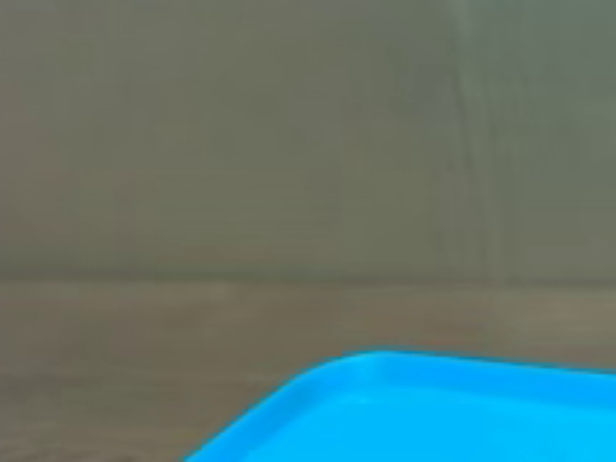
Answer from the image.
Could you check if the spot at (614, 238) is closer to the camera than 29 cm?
no
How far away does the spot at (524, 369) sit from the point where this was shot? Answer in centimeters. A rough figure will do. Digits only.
50
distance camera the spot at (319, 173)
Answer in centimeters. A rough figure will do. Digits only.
74
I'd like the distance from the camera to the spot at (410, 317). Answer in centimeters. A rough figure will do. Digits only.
66
